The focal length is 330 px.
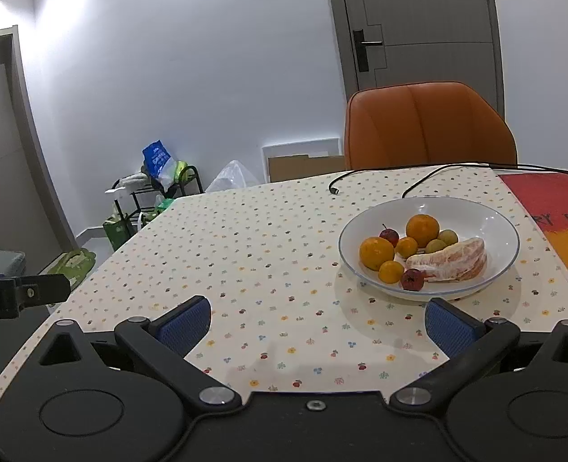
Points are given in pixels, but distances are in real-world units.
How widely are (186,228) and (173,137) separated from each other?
5.434ft

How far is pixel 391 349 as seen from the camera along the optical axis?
0.273 metres

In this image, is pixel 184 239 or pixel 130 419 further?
pixel 184 239

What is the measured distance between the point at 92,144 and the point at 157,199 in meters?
0.816

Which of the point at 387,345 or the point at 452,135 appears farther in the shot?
the point at 452,135

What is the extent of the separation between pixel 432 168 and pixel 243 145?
4.955 feet

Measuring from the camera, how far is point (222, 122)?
1928mm

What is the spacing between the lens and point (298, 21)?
61.26 inches

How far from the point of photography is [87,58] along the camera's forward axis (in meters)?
1.911

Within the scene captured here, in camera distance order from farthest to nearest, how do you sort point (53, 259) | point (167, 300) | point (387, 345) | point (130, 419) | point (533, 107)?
point (53, 259), point (533, 107), point (167, 300), point (387, 345), point (130, 419)

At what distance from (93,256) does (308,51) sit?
2.149 meters

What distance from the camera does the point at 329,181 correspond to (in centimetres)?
65.9

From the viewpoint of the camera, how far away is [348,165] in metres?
0.698

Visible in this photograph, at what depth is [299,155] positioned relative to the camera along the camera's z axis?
1.860m

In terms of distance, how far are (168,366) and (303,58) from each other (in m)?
1.855

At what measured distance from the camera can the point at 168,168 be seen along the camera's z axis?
78.91 inches

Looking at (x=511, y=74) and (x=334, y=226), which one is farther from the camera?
(x=511, y=74)

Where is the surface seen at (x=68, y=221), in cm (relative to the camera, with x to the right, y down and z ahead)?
(-191.5, -6.5, 252.0)

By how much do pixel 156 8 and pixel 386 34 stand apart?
1410 millimetres

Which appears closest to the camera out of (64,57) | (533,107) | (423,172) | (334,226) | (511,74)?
(334,226)

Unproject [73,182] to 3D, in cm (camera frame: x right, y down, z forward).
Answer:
(-184.0, -39.3, 247.3)

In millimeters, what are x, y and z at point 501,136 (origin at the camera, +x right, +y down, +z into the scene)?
(550, -242, 702)

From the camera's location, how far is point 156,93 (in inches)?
76.13
